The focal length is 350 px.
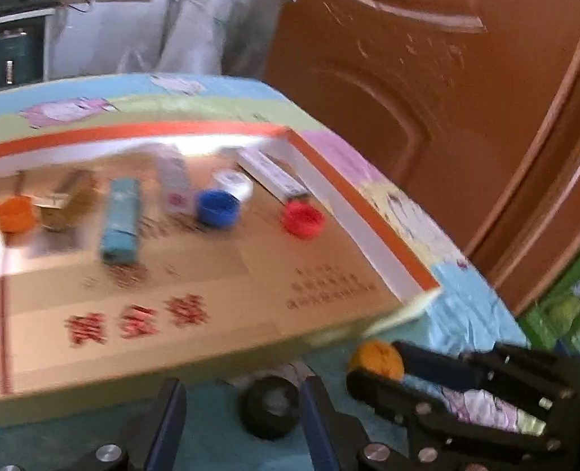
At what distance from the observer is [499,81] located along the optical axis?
1.585 feet

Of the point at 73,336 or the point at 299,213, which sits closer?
the point at 73,336

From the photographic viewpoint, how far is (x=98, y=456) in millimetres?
61

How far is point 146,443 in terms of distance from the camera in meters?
0.07

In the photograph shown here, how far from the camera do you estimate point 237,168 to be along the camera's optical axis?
31.4cm

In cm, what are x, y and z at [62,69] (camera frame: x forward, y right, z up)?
(144.3, -117.9, 98.6)

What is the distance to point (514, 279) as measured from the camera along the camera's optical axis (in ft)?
1.80

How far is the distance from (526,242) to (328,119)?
55.5 centimetres

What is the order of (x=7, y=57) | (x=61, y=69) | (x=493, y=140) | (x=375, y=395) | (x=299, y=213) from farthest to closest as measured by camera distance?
(x=61, y=69) > (x=7, y=57) > (x=493, y=140) > (x=299, y=213) > (x=375, y=395)

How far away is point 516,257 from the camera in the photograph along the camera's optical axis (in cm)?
53.7

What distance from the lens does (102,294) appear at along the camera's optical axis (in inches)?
6.49

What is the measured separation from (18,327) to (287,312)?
15.2cm

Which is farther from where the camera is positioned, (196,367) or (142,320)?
(142,320)

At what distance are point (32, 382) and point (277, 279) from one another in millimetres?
155

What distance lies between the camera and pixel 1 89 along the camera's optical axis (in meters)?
1.08

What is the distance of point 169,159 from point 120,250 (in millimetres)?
105

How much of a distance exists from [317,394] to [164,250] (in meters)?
0.14

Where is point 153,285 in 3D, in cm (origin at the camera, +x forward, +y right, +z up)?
(18.2, -7.6, -2.7)

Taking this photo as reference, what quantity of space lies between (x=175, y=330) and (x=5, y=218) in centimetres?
13.7

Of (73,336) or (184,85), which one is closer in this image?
(73,336)

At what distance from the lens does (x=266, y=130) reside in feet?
1.12

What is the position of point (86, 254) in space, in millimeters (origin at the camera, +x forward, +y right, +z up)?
(180, -120, -7)

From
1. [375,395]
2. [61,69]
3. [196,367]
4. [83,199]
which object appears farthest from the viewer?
[61,69]
